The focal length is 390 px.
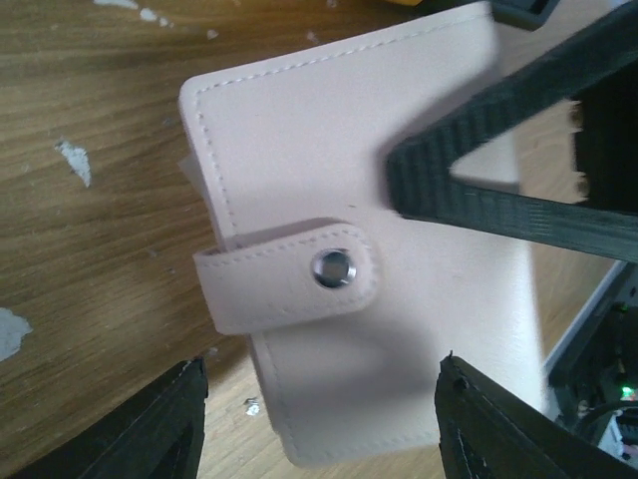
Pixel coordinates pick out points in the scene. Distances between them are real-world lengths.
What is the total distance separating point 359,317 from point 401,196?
32mm

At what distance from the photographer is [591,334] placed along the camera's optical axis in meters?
0.300

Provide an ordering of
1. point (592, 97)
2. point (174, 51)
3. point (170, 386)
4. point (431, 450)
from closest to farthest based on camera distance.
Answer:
point (170, 386) → point (592, 97) → point (174, 51) → point (431, 450)

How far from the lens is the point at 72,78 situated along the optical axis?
0.401 ft

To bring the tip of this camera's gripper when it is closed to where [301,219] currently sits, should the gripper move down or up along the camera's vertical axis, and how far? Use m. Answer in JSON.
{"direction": "up", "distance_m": 0.040}

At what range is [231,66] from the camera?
0.509 feet

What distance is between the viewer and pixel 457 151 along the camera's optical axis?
0.087 meters

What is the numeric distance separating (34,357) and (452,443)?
0.113 meters

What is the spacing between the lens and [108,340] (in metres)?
0.121

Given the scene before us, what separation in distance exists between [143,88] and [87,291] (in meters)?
0.071

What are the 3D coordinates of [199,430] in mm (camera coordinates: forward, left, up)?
(91, 27, -44)

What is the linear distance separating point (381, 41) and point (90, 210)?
99mm

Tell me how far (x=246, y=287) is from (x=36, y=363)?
0.069m

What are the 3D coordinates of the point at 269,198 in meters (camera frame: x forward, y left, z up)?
(0.095, 0.012, 0.011)

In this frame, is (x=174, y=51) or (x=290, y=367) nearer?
(x=290, y=367)

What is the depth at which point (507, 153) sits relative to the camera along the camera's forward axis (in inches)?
3.64

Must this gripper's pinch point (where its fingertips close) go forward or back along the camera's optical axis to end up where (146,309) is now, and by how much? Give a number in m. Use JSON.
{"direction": "forward", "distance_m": 0.033}

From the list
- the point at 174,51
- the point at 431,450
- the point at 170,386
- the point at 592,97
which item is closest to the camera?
the point at 170,386

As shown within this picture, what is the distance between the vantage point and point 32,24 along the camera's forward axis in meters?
0.118

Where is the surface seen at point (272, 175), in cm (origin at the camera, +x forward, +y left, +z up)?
(9.4, 1.1, 1.6)

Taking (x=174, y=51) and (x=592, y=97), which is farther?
(x=174, y=51)

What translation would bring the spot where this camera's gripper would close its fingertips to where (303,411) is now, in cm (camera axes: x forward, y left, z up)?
(0.9, 0.5, -1.1)

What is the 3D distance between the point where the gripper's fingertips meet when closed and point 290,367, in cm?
1.1

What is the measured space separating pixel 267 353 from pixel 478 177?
6.9 cm

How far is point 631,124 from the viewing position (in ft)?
0.331

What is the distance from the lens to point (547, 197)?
29.9 cm

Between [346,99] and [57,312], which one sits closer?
[346,99]
